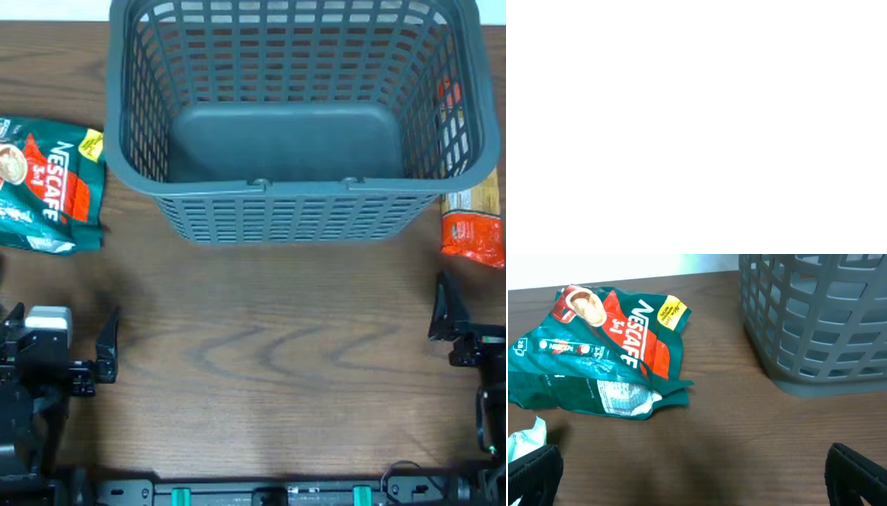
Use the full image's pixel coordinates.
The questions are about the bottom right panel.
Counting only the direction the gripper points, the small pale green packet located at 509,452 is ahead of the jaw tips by 0.081 m.
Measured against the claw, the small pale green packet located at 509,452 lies left.
